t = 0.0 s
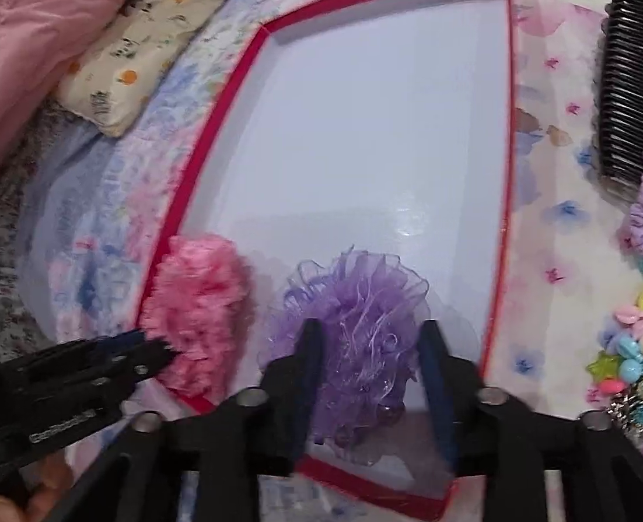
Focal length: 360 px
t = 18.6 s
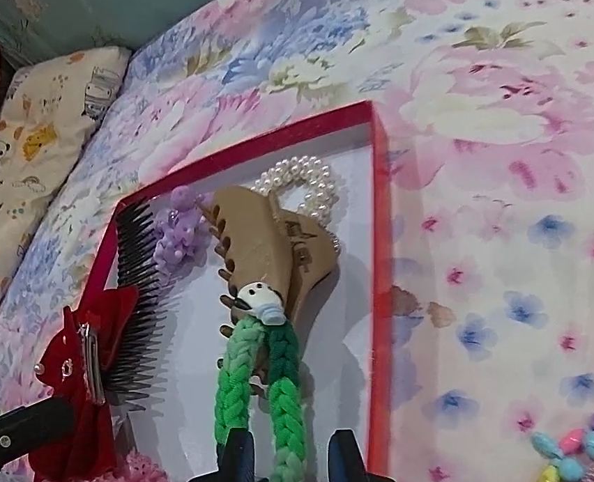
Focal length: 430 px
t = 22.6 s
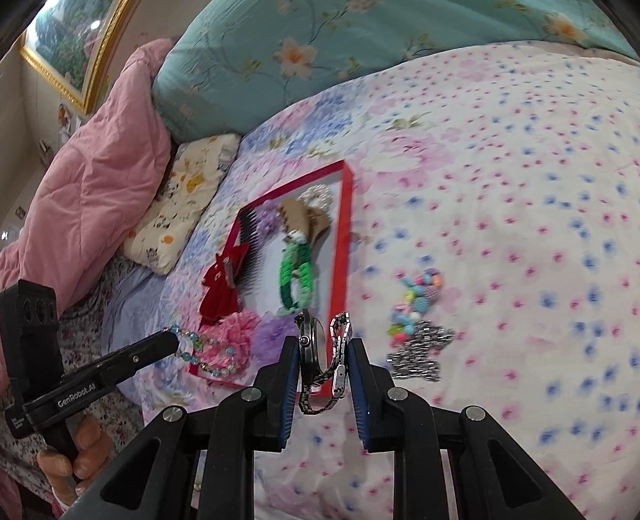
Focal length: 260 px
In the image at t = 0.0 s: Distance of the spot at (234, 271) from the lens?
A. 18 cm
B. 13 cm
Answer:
A.
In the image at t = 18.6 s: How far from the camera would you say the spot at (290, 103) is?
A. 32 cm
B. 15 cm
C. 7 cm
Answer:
A.
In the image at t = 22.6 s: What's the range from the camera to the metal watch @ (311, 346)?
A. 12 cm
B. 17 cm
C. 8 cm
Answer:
A.
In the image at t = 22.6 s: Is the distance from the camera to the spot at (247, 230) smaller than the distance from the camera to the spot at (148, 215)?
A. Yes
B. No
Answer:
A.
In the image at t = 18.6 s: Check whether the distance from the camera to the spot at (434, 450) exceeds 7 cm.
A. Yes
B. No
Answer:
A.
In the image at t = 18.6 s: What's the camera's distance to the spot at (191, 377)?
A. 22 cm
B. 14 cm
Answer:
A.
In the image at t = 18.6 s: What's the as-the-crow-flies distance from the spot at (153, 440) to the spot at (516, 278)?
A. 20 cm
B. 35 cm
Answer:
A.
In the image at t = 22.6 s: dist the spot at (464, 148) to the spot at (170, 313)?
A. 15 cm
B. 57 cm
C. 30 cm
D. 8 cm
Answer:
B.
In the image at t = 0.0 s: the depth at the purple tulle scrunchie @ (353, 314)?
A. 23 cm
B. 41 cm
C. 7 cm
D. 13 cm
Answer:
D.
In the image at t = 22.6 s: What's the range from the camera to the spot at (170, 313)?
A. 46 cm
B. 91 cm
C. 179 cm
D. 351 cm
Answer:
A.
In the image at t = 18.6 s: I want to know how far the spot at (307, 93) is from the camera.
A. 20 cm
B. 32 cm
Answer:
B.
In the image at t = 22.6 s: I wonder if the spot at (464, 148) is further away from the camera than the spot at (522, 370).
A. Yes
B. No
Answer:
A.
